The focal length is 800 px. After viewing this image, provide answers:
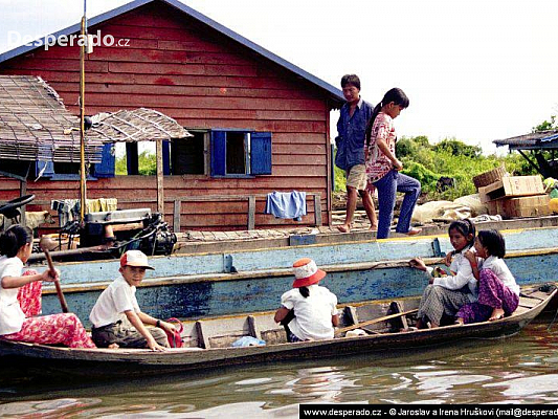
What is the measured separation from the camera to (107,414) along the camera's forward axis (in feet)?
20.4

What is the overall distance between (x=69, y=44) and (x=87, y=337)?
8.48m

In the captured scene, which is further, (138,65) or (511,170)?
(511,170)

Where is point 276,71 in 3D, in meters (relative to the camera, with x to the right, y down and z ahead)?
(-0.04, -2.68, 15.55)

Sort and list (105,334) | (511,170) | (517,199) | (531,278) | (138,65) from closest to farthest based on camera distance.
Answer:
1. (105,334)
2. (531,278)
3. (517,199)
4. (138,65)
5. (511,170)

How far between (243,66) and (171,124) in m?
3.57

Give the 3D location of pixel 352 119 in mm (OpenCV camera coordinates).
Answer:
(945, -1155, 10326)

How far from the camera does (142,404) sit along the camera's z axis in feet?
21.2

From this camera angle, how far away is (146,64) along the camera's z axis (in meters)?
14.8

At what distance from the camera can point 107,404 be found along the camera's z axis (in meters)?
6.50

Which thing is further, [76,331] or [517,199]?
[517,199]

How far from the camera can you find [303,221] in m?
15.9

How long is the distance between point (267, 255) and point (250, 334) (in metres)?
0.95

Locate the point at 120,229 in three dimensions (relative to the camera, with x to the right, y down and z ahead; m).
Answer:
(-1.75, 0.23, 8.82)

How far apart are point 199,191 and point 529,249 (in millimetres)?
7179

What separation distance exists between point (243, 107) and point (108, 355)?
360 inches

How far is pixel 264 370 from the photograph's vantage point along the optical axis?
7448mm

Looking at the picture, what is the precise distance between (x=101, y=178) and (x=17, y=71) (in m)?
2.37

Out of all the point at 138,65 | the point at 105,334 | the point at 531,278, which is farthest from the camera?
the point at 138,65

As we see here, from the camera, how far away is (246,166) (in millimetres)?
15516

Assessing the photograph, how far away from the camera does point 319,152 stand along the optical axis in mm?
15895

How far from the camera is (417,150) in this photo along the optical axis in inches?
1316
